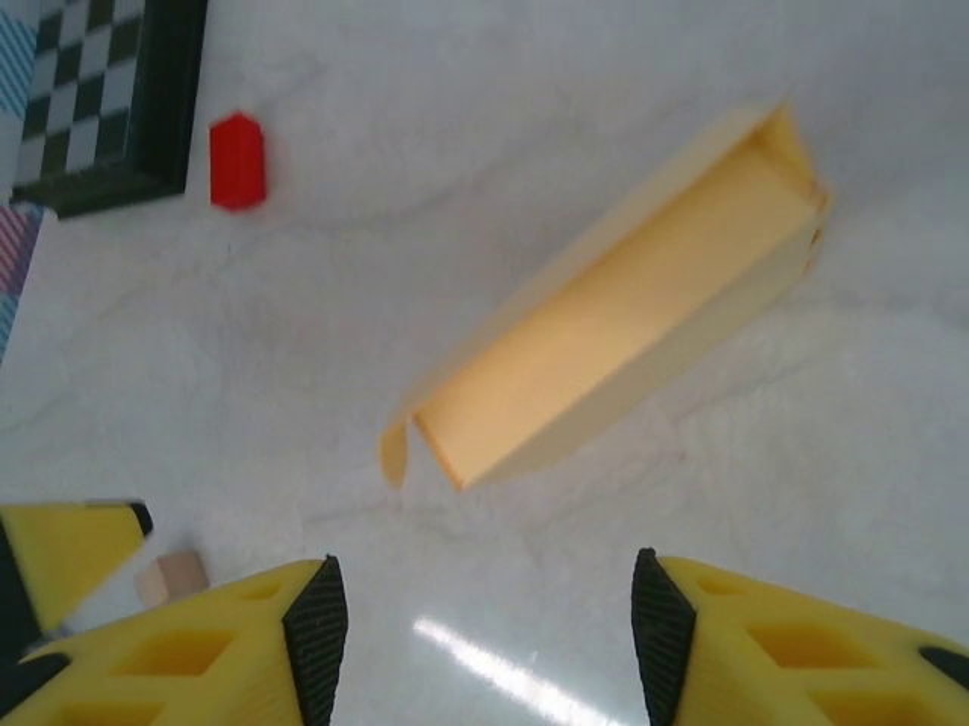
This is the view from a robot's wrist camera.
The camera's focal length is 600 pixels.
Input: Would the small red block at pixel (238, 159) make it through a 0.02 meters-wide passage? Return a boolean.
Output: False
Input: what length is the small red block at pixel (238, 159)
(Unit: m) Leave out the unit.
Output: 0.069
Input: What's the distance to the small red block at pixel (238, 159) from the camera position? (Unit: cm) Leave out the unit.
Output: 41.3
